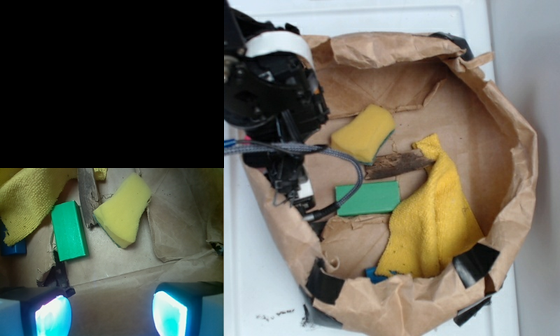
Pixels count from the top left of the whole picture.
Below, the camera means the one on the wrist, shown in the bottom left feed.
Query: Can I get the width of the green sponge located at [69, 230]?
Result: Somewhere near 3.1 cm.
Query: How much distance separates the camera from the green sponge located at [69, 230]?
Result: It's roughly 11.8 cm from the lens.
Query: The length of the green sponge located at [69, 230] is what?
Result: Around 6.0 cm, longest side.
